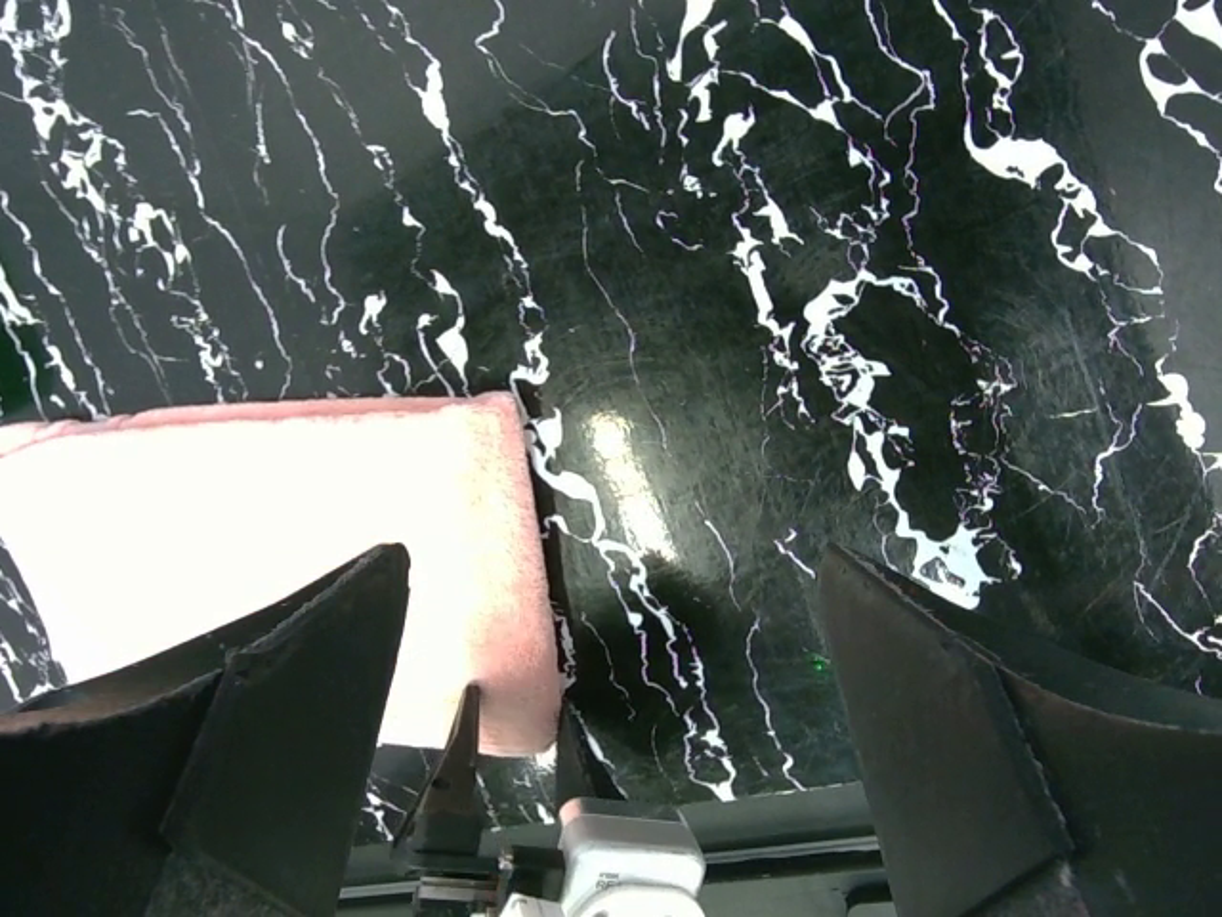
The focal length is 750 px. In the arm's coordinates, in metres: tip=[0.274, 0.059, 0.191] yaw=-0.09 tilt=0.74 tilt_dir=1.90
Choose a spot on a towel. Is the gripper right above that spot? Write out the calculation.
Towel: pixel (155, 526)
Going straight down, the gripper lands at: (765, 428)
Error right in the picture ≈ -0.337 m
Error up in the picture ≈ -0.068 m
Picture right, in the arm's axes = (cos(yaw), sin(yaw)) = (cos(-0.09), sin(-0.09)) = (0.996, -0.090)
Picture up, in the arm's axes = (-sin(yaw), cos(yaw)) = (0.090, 0.996)
Move = error right × picture right + error up × picture up = -0.337 × (0.996, -0.090) + (-0.068) × (0.090, 0.996) = (-0.342, -0.037) m
Goal = tip + move = (0.274, 0.059) + (-0.342, -0.037) = (-0.068, 0.022) m
Distance to move = √((-0.342)² + (-0.037)²) = 0.344 m
Lined up (within 0.02 m)? 0.344 ≥ 0.02, so no
